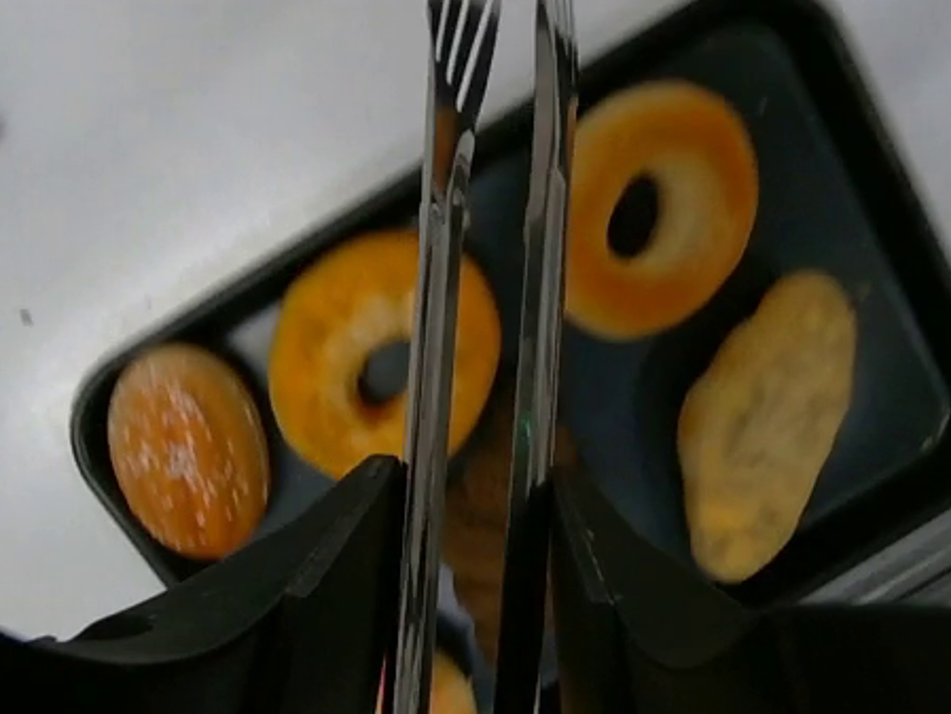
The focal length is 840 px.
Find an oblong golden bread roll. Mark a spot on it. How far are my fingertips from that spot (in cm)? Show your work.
Where the fingertips would meet: pixel (470, 478), depth ≈ 14.9 cm
Oblong golden bread roll: pixel (765, 424), depth ≈ 32.5 cm
Ahead = object depth - fingertip depth = 32.5 - 14.9 = 17.6 cm
Right of the fingertips ≈ 10.8 cm
Down from the fingertips ≈ -0.1 cm
Straight-line distance = √(ahead² + right² + down²) = √(17.6² + 10.8² + (-0.1)²) = 20.6 cm
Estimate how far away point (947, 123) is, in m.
0.348
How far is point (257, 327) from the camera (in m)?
0.334
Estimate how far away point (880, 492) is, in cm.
37.4
